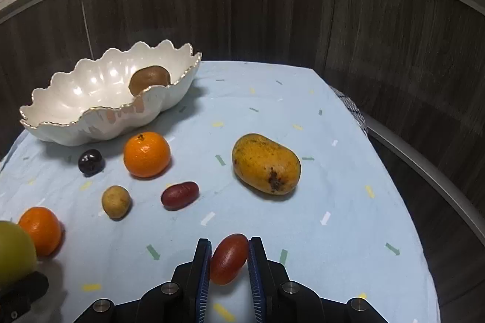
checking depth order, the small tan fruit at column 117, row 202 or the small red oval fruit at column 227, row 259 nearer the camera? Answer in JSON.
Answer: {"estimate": "small red oval fruit"}
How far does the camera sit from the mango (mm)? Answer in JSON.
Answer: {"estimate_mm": 174}
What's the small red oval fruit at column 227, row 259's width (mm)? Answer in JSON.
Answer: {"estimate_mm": 16}
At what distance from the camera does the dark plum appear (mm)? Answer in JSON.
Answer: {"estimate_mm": 207}
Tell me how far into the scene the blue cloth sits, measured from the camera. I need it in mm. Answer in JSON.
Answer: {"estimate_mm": 195}
